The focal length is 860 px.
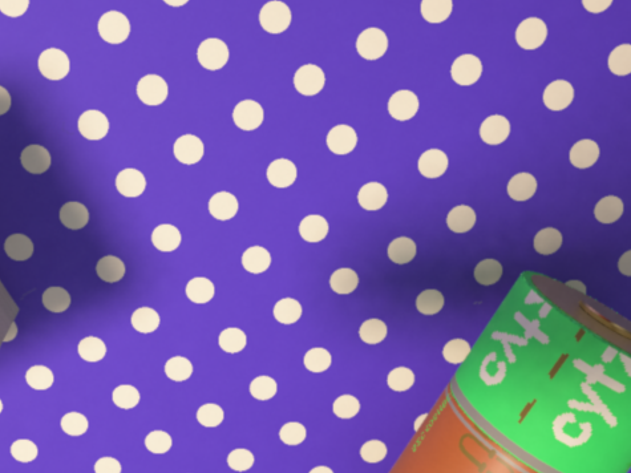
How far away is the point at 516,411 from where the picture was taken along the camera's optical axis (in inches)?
5.68

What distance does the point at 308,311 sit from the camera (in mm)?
165

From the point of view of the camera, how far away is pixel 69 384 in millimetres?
165

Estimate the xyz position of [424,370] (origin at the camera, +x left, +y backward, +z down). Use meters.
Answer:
(-0.021, -0.172, 0.027)

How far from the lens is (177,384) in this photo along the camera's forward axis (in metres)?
0.167

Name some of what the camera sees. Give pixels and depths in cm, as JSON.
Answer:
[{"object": "battery", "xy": [524, 437], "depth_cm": 14.4}]

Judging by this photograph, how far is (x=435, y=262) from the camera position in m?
0.165

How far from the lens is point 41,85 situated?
0.145 metres

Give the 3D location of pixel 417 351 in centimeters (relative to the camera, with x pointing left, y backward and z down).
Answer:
(-2.0, -17.1, 2.3)

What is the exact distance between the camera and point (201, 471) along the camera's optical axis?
175mm

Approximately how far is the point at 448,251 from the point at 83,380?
0.246ft

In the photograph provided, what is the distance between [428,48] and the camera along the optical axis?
0.151 metres
